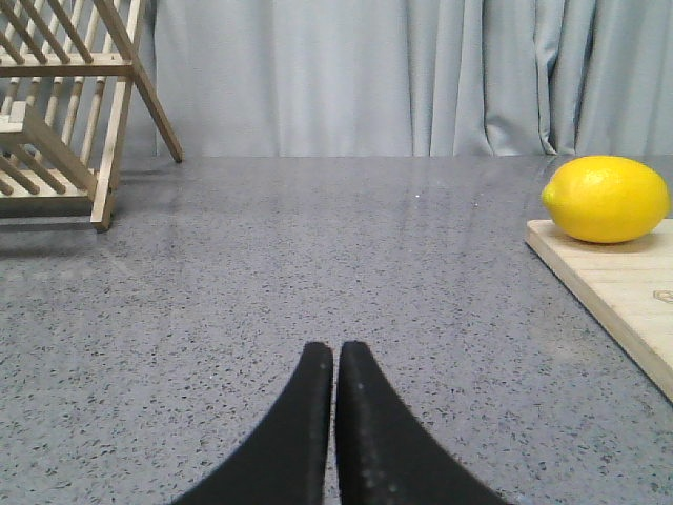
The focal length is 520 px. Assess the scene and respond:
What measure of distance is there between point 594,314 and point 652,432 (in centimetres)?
9.9

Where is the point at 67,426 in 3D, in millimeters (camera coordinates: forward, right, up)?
(244, -125, -91)

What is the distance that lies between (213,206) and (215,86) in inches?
10.32

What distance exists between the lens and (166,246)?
0.449 m

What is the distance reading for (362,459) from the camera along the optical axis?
7.4 cm

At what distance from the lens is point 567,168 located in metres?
0.386

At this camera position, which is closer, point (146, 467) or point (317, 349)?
point (317, 349)

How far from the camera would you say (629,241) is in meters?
0.395

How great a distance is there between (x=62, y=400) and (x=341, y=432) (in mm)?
217

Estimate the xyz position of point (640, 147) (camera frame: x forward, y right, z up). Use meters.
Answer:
(0.778, 0.451, 0.124)

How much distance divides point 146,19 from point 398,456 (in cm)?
75.4

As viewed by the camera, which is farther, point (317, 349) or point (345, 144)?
point (345, 144)

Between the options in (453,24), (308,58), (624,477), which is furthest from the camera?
(308,58)

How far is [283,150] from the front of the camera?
78.3cm

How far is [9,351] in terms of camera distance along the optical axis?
0.302 metres

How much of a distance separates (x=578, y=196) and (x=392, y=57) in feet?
1.392

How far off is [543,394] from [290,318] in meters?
0.153

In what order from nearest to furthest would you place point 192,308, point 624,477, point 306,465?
point 306,465, point 624,477, point 192,308

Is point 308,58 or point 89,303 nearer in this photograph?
point 89,303

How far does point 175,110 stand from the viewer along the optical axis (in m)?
0.749

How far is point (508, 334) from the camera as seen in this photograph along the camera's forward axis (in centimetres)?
31.2

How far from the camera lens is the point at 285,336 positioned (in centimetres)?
31.3

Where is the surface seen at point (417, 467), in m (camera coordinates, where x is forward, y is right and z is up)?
(0.070, 0.011, -0.032)
